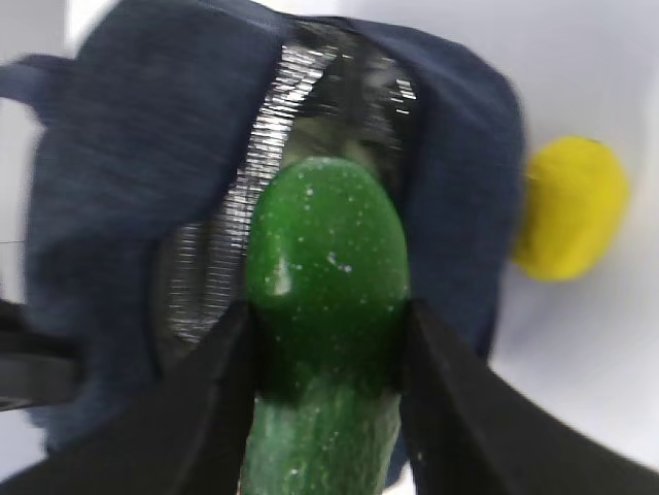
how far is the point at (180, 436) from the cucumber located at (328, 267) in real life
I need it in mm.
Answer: approx. 47 mm
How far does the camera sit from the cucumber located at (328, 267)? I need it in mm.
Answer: approx. 106 mm
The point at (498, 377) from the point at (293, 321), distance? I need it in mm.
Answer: approx. 43 mm
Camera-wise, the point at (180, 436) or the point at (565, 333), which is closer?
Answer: the point at (180, 436)
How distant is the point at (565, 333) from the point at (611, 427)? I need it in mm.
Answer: approx. 49 mm
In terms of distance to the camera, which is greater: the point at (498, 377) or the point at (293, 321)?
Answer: the point at (293, 321)
